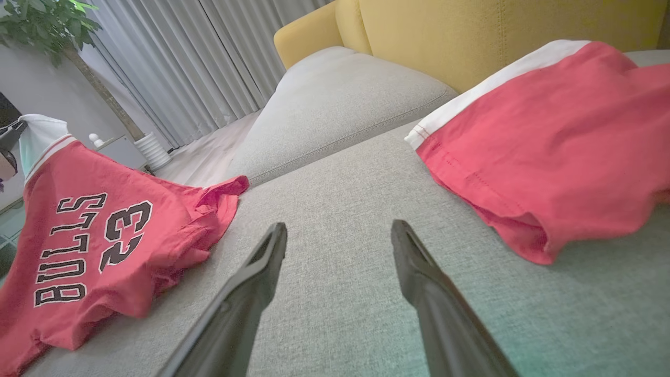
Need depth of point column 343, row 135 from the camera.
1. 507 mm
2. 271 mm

1.

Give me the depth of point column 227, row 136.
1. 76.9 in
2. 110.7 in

2.

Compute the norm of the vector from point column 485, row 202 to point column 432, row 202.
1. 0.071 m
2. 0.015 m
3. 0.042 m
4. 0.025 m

3.

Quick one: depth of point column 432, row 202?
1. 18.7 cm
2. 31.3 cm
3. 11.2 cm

1.

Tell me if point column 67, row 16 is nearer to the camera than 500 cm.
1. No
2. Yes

2.

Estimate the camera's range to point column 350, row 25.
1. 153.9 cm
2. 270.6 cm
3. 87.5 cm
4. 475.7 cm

1.

